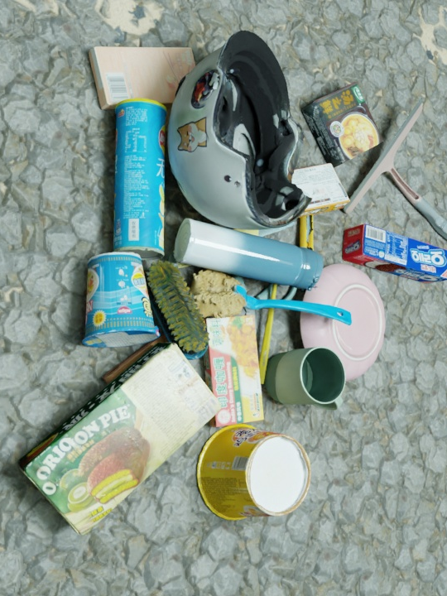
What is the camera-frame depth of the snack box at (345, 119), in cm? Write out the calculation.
Opposite edges: (328, 94), (357, 156)
Physical span parallel to the image plane ≈ 11.7 cm
Span in pixels = √((357 − 328)² + (156 − 94)²) = 68 px
Focal length ≈ 760 px
Depth = focal length × physical span / span in pixels = 760 × 11.7 / 68 = 130.8 cm
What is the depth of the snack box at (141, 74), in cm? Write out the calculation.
Opposite edges: (90, 64), (195, 64)
Physical span parallel to the image plane ≈ 15.0 cm
Span in pixels = 195 − 90 = 105 px
Depth = focal length × physical span / span in pixels = 760 × 15.0 / 105 = 108.6 cm
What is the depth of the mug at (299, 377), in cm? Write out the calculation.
Opposite edges: (265, 377), (345, 377)
Physical span parallel to the image plane ≈ 12.0 cm
Span in pixels = 345 − 265 = 80 px
Depth = focal length × physical span / span in pixels = 760 × 12.0 / 80 = 114.0 cm
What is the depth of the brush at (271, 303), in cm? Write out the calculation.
Opposite edges: (208, 273), (351, 314)
Physical span parallel to the image plane ≈ 21.6 cm
Span in pixels = √((351 − 208)² + (314 − 273)²) = 149 px
Depth = focal length × physical span / span in pixels = 760 × 21.6 / 149 = 110.2 cm
